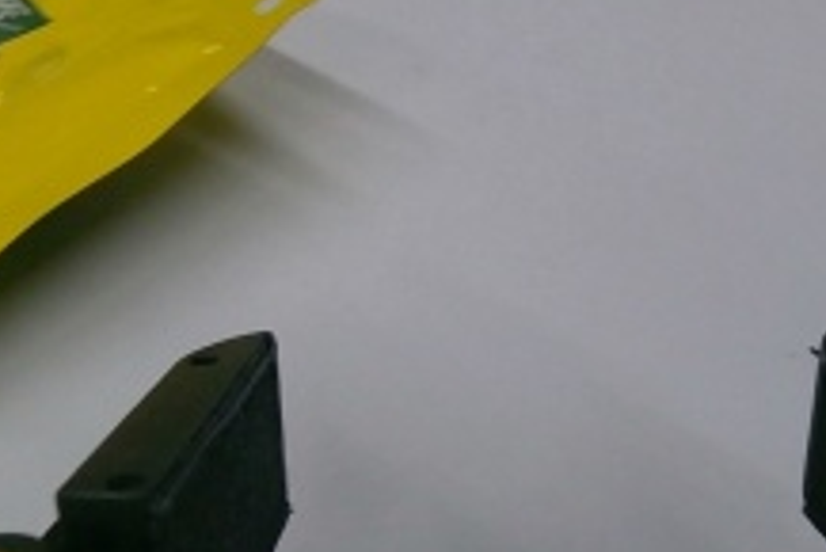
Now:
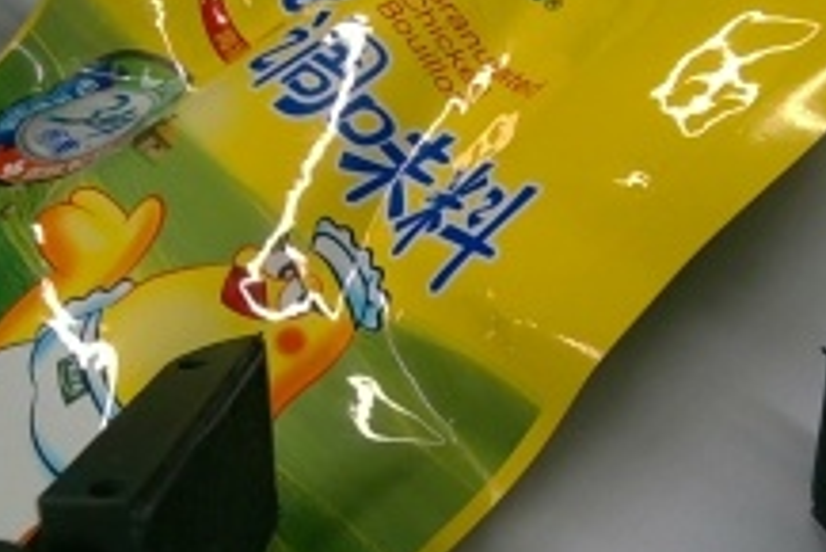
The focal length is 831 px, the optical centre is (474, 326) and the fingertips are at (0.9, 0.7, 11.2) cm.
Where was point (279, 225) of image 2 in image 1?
out of view
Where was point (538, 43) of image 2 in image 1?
out of view
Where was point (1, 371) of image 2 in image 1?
out of view
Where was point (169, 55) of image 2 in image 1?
out of view
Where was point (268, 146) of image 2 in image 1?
out of view
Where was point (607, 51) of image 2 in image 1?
[24, 95]
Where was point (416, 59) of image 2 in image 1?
out of view
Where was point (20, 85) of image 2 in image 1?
out of view
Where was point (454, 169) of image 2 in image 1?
out of view
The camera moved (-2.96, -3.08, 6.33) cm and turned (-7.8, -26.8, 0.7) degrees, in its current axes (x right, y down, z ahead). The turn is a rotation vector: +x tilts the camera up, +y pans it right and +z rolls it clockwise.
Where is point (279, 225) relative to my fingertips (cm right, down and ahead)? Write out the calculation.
Same point in image 1: out of view, so can't triangulate
Depth by eye ≈ 11.9 cm
Right of the camera = (x − centre x) × depth / focal length = (279 − 474) × 11.9 / 831 = -2.8 cm
Down from the camera = (y − centre y) × depth / focal length = (225 − 326) × 11.9 / 831 = -1.4 cm
Offset = (right, down, depth) − fingertips = (-2.8, -1.4, 11.9) − (0.9, 0.7, 11.2) = (-3.7, -2.1, 0.7) cm
Between the fingers? maybe
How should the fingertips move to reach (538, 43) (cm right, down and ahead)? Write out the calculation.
Same point in image 1: out of view, so can't triangulate
Depth by eye ≈ 12.8 cm
Right of the camera = (x − centre x) × depth / focal length = (538 − 474) × 12.8 / 831 = 1.0 cm
Down from the camera = (y − centre y) × depth / focal length = (43 − 326) × 12.8 / 831 = -4.4 cm
Offset = (right, down, depth) − fingertips = (1.0, -4.4, 12.8) − (0.9, 0.7, 11.2) = (0.1, -5.1, 1.6) cm
Between the fingers? no
